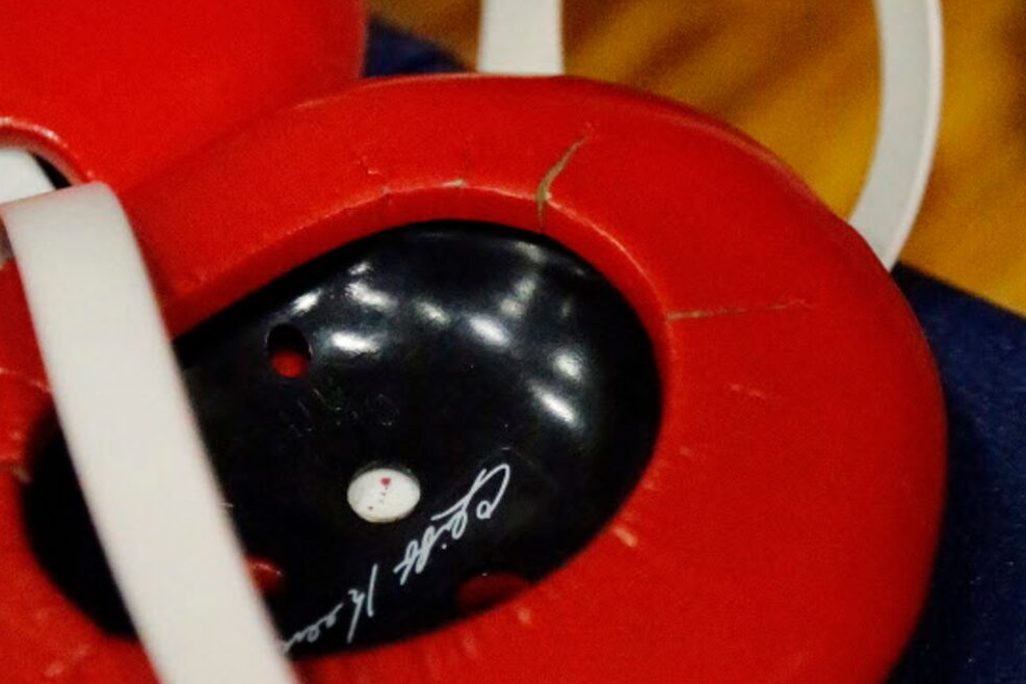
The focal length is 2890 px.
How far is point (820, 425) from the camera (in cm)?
27.7
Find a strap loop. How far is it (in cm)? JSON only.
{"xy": [259, 682], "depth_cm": 24.1}
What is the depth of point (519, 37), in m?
0.36
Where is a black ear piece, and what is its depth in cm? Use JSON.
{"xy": [399, 433], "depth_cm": 29.7}
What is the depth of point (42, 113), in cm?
30.6
